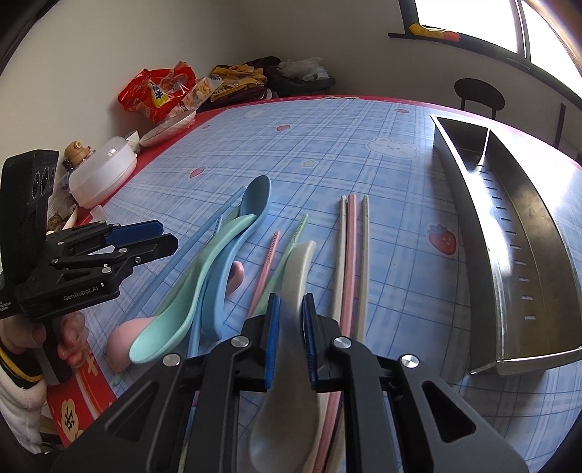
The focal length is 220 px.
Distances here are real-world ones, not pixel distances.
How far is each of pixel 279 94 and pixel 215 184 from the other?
836mm

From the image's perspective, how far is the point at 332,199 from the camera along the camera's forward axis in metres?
0.198

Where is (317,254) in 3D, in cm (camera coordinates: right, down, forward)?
(2.0, 0.9, 16.2)

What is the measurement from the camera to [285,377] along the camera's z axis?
9.3 cm

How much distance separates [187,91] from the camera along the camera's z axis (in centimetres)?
59.3

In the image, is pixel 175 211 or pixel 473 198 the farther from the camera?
pixel 175 211

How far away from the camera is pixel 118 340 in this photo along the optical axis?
0.390 ft

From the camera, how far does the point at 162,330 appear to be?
12.2 cm

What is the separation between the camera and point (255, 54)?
0.946 m

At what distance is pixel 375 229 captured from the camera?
16.4 centimetres

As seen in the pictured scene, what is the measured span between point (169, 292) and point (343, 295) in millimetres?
139

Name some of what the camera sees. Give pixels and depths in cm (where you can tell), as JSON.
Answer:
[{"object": "long steel organizer tray", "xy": [516, 255]}, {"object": "mint spoon", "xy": [174, 320], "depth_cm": 12.7}, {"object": "white container", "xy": [105, 170], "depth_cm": 34.7}, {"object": "pink spoon", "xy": [122, 341], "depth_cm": 11.8}, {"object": "cream spoon", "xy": [296, 269], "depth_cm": 13.1}]

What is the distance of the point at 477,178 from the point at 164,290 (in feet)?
1.101

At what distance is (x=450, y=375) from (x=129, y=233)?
0.257 m

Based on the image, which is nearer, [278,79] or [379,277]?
[379,277]

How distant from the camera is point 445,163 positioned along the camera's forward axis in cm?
18.2

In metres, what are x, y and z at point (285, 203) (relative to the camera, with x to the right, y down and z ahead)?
(-0.004, -0.036, 0.208)

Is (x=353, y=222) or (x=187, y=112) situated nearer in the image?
(x=353, y=222)
